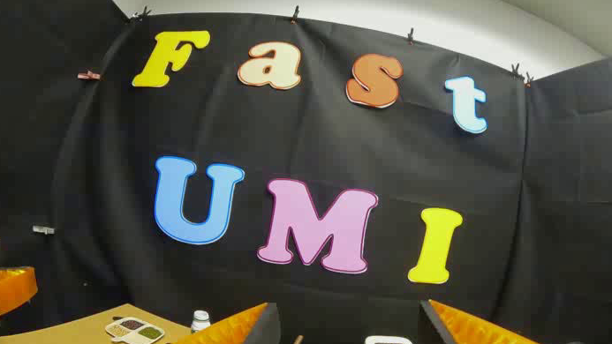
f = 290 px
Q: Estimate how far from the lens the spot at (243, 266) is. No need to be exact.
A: 0.91 m
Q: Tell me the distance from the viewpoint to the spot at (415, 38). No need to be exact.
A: 1.16 m
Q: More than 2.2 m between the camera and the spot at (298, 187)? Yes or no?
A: no
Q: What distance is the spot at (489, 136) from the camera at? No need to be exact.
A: 0.98 m
